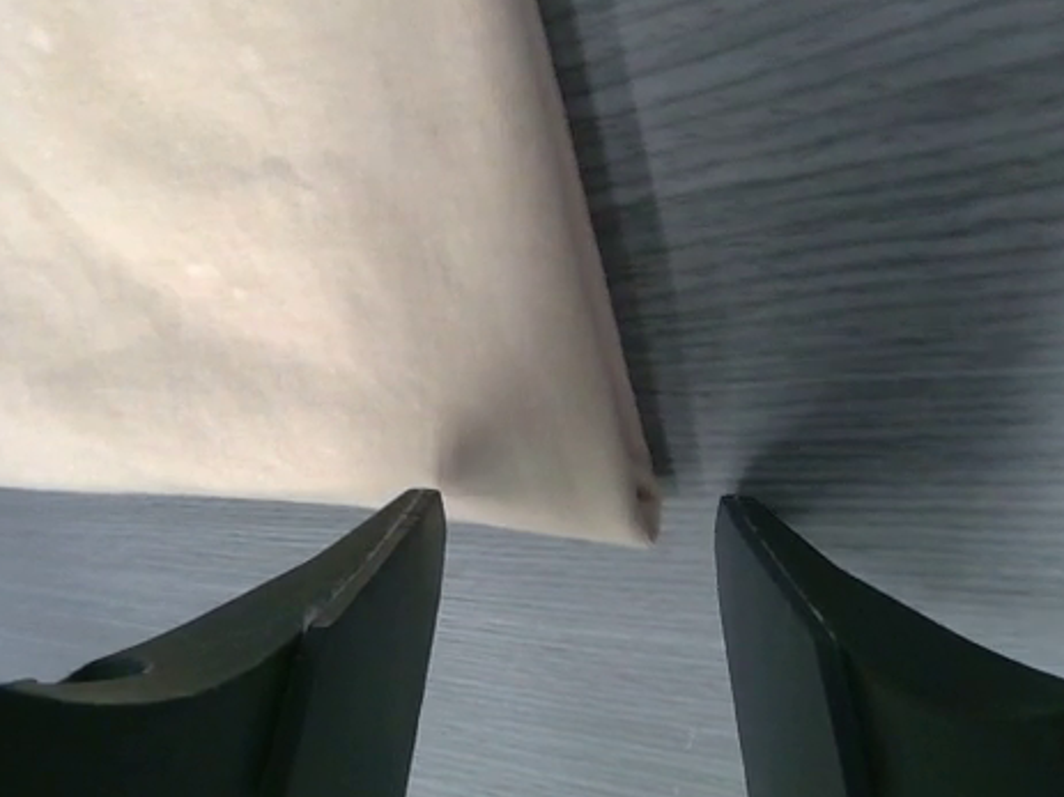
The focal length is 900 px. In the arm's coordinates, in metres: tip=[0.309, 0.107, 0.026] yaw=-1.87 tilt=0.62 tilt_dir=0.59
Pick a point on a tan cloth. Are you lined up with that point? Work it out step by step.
Tan cloth: at (224, 219)
Going straight down, the gripper lands at: (600, 486)
Error right in the image ≈ -0.083 m
Error up in the image ≈ 0.035 m
Image right, in the arm's axes = (cos(yaw), sin(yaw)) = (cos(-1.87), sin(-1.87)) = (-0.295, -0.956)
Image up, in the arm's axes = (-sin(yaw), cos(yaw)) = (0.956, -0.295)
Move = error right * image right + error up * image up = -0.083 * (-0.295, -0.956) + 0.035 * (0.956, -0.295) = (0.058, 0.069) m
Target = tip + move = (0.309, 0.107) + (0.058, 0.069) = (0.367, 0.176) m
Length of the move = sqrt(0.058^2 + 0.069^2) = 0.090 m
Lined up (within 0.02 m)? 0.090 >= 0.02, so no
